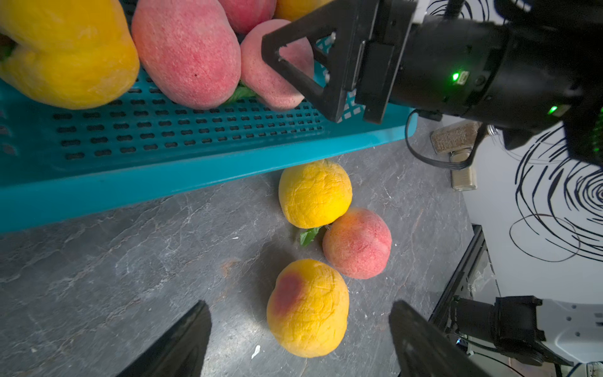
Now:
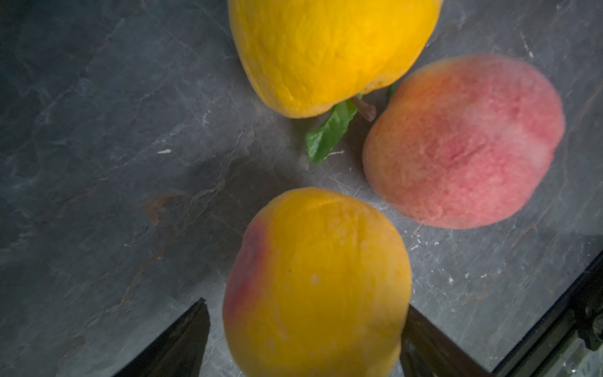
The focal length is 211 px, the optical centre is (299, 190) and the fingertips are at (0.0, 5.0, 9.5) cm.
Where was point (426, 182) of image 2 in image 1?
[350, 257]
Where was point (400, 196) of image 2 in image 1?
[341, 263]
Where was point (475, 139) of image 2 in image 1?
[365, 243]
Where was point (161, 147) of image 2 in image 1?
[234, 236]
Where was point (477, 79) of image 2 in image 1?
[364, 222]
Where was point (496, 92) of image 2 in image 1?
[369, 227]
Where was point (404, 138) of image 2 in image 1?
[342, 239]
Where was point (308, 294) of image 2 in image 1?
[320, 297]
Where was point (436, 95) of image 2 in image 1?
[352, 224]
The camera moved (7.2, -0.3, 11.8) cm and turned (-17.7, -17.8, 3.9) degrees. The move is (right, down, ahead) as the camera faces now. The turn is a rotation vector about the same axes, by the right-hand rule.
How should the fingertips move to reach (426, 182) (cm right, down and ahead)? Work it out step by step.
Same point in image 1: (350, 257)
Lens distortion: small
Without the rotation = (350, 257) rotated by (17.7, 17.8, -3.9) degrees = (426, 187)
Parallax in y = 187 - 182 = 5 px, too small to triangulate
Depth by eye ≈ 8.6 cm
Right of the camera = (x - centre x) * depth / focal length = (426 - 299) * 8.6 / 211 = 5.2 cm
Down from the camera = (y - centre y) * depth / focal length = (182 - 190) * 8.6 / 211 = -0.3 cm
Offset = (right, down, depth) - fingertips = (5.2, -0.3, 8.6) - (0.0, 5.0, 9.5) = (5.2, -5.3, -0.9) cm
Between the fingers? no
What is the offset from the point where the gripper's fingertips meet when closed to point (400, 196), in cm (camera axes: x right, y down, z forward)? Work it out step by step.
Same point in image 1: (341, 263)
Lens distortion: small
Without the rotation = (341, 263) rotated by (17.7, 17.8, -3.9) degrees = (415, 194)
Parallax in x = 415 - 400 = 15 px
Pixels from centre = 415 - 299 = 116 px
Depth = (focal length * move right - pixels from centre * move ahead) / parallax = (211 * 7.2 - 116 * 11.8) / 15 = (1519.2 - 1368.8) / 15 = 150.4 / 15 = 10.0 cm
Right of the camera = (x - centre x) * depth / focal length = (400 - 299) * 10.0 / 211 = 4.8 cm
Down from the camera = (y - centre y) * depth / focal length = (196 - 190) * 10.0 / 211 = 0.3 cm
Offset = (right, down, depth) - fingertips = (4.8, 0.3, 10.0) - (0.0, 5.0, 9.5) = (4.8, -4.7, 0.5) cm
Between the fingers? no
